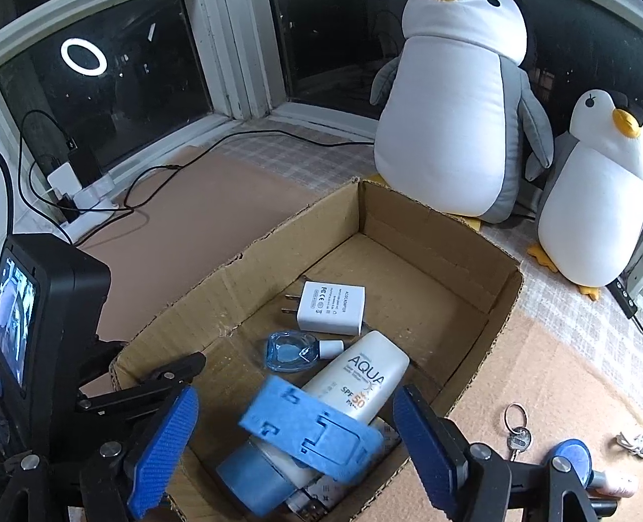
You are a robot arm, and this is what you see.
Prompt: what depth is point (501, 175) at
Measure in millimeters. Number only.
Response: 265

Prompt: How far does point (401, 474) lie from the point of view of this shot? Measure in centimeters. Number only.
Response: 16.3

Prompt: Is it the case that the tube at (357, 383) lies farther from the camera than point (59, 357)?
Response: yes

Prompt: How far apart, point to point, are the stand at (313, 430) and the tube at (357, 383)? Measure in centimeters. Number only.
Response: 4.5

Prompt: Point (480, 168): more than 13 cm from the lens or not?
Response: yes

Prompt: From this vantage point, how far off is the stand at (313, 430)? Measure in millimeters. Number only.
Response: 150

